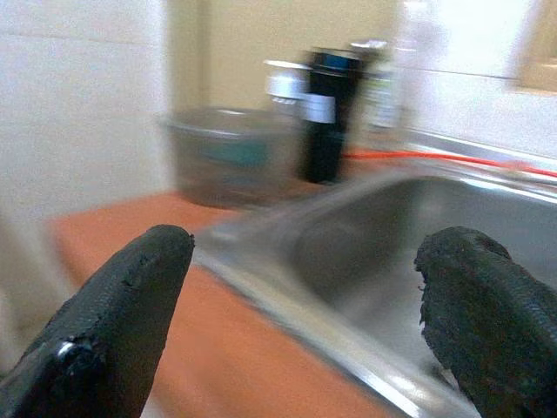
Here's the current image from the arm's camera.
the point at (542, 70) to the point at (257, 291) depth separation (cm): 28.9
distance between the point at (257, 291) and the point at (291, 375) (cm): 6.6
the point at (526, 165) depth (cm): 52.9
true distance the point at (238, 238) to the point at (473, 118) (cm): 50.2
